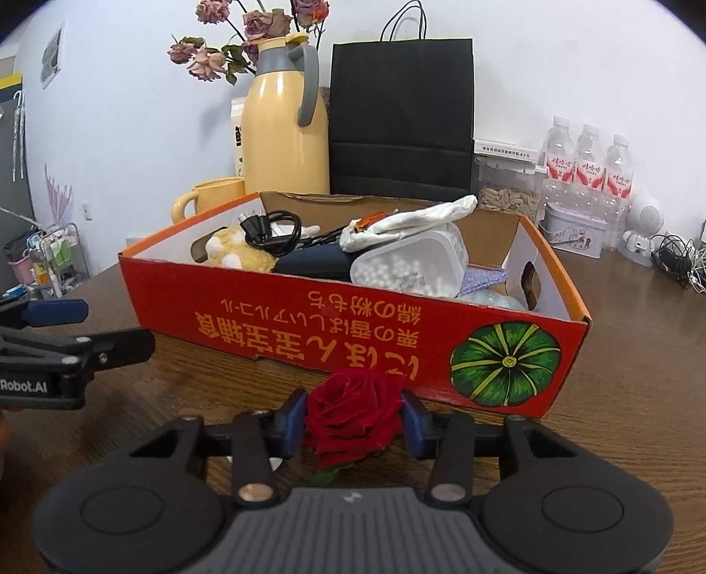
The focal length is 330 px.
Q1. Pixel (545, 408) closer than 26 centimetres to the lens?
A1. yes

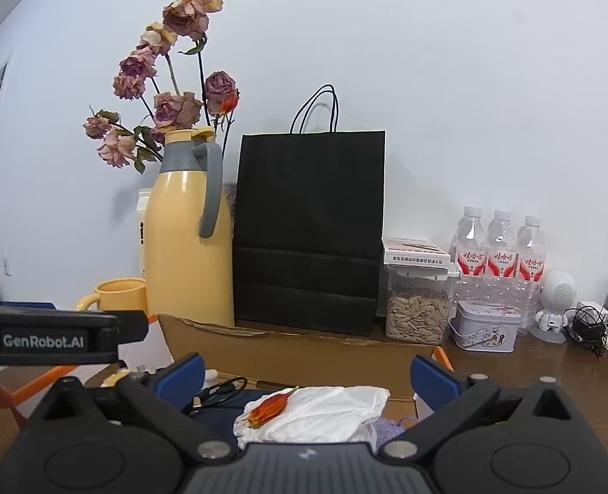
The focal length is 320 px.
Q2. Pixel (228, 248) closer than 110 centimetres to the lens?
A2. yes

